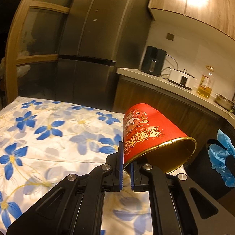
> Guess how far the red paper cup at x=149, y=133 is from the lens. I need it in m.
0.098 m
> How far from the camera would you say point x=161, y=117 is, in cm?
11.9 cm
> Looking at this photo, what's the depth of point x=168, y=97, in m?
0.768 m
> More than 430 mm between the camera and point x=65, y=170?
no
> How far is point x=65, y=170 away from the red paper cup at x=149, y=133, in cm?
20.2 cm
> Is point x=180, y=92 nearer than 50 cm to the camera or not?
no
